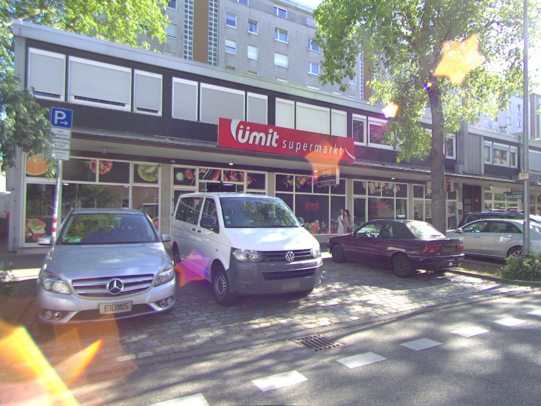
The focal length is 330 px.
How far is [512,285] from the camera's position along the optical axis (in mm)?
7691

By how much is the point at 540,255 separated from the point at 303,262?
7185mm

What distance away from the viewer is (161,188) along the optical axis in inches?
507

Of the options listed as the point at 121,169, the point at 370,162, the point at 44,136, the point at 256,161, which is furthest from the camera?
the point at 370,162

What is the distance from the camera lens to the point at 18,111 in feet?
19.0

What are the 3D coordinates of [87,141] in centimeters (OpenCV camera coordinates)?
(-542, -176, 993)

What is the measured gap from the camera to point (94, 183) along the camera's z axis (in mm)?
11817

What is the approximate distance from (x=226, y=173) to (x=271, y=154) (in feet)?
8.12

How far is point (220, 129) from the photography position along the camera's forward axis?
11806 millimetres

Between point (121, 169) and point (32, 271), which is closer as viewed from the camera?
point (32, 271)

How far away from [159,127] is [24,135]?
6700 mm

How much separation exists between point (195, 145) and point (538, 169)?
23.4m

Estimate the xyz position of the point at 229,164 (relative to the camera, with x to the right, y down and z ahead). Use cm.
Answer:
(-165, -148, 1333)

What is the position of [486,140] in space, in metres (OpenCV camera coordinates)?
(15.28, -4.22, 23.32)

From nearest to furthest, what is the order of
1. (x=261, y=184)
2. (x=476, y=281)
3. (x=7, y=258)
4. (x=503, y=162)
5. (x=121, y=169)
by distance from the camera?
(x=476, y=281) → (x=7, y=258) → (x=121, y=169) → (x=261, y=184) → (x=503, y=162)

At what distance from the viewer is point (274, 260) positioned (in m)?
5.47

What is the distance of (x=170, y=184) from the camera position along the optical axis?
13.0 meters

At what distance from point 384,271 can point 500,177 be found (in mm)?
20232

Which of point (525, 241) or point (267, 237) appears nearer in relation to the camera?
point (267, 237)

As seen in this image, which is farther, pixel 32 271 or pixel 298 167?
pixel 298 167

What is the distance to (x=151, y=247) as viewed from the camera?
17.3 feet

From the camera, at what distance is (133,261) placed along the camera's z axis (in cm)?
471

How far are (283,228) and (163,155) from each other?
7899 millimetres
